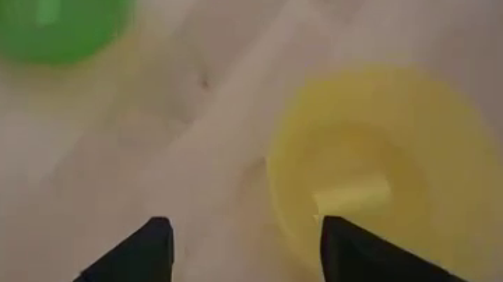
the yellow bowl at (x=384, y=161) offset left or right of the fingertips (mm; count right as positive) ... 91
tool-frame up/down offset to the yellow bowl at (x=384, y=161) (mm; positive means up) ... -36
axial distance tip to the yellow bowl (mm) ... 150
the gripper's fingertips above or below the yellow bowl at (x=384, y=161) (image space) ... below
